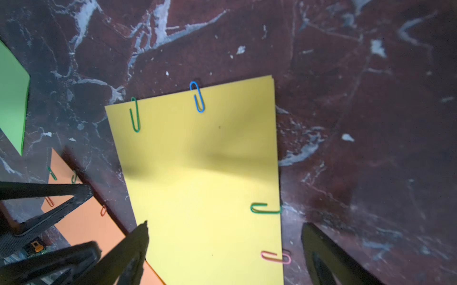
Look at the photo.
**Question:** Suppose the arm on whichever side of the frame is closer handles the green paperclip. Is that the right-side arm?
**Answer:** no

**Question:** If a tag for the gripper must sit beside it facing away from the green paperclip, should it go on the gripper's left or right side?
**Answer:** right

